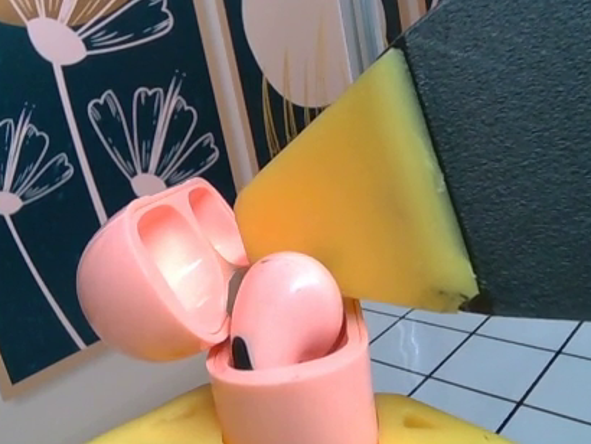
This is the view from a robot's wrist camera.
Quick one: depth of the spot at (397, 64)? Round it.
0.07 m, roughly.
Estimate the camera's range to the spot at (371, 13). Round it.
Looks like 0.81 m.
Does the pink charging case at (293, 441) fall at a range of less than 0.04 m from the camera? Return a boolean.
false
